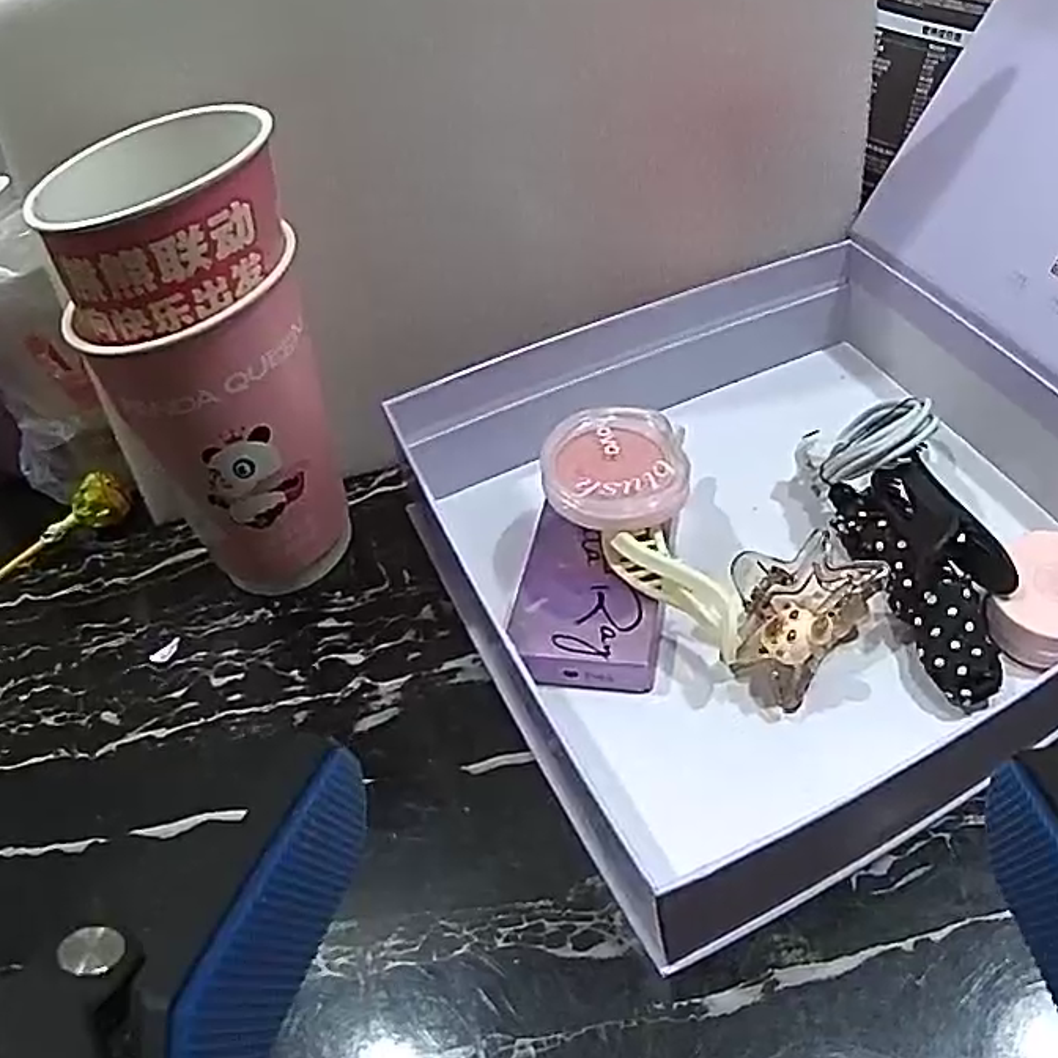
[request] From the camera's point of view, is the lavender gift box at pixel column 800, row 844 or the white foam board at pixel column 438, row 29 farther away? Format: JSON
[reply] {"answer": "white foam board"}
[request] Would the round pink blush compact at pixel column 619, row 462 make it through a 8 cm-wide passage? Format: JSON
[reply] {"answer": true}
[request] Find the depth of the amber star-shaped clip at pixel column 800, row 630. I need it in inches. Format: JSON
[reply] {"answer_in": 11.8}
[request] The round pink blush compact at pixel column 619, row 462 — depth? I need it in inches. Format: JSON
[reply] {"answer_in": 13.1}
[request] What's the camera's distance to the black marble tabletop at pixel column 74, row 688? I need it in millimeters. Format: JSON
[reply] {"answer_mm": 334}
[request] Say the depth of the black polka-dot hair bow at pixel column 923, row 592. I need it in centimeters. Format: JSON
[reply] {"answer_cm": 32.1}
